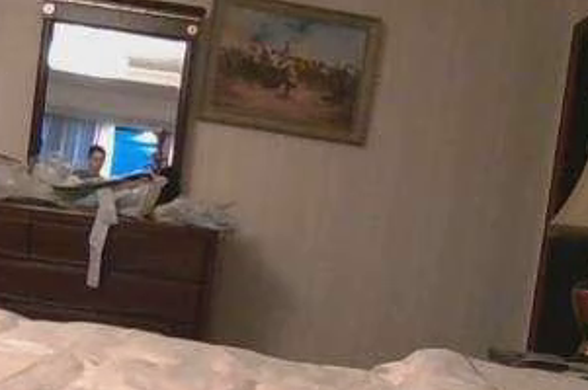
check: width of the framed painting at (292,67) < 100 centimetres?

Yes

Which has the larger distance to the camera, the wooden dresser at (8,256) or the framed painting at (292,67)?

framed painting

